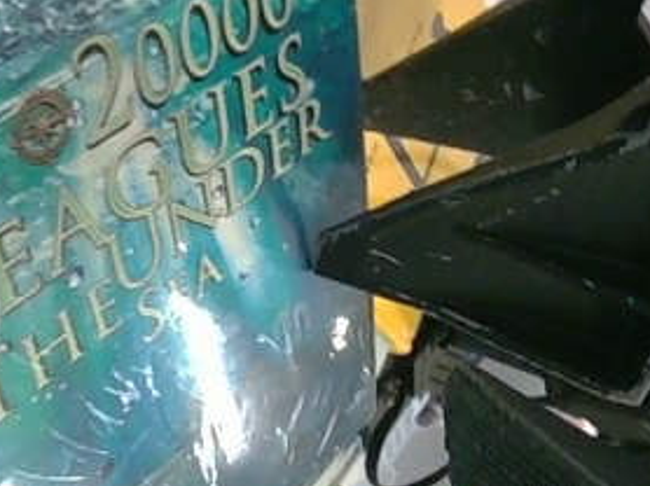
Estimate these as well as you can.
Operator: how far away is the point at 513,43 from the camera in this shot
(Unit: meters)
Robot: 0.290
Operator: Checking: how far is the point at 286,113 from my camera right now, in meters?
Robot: 0.204
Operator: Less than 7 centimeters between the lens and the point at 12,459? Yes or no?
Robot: No
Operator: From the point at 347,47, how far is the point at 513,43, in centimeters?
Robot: 9.0
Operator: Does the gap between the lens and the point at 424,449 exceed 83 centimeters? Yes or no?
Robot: No
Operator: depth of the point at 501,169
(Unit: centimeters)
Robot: 20.9
